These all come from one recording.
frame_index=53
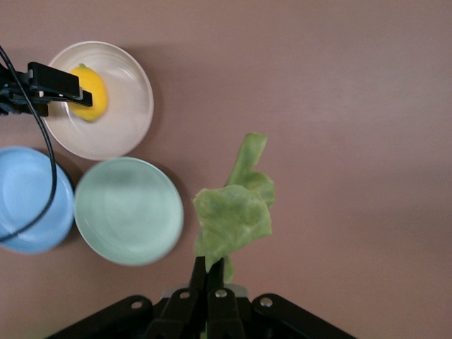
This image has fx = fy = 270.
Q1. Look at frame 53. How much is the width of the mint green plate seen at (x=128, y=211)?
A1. 0.196 metres

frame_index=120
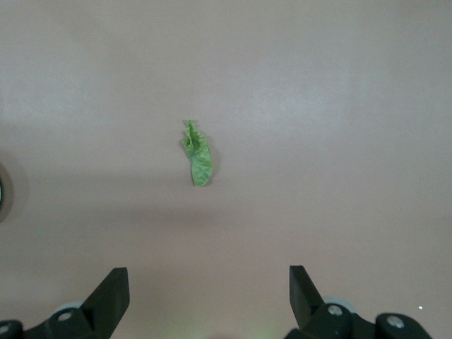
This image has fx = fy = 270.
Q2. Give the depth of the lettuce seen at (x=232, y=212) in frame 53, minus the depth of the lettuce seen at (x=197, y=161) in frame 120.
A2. -0.475 metres

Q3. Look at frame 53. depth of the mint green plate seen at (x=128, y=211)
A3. 0.501 metres

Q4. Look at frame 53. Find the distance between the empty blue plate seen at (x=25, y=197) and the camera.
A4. 0.512 metres

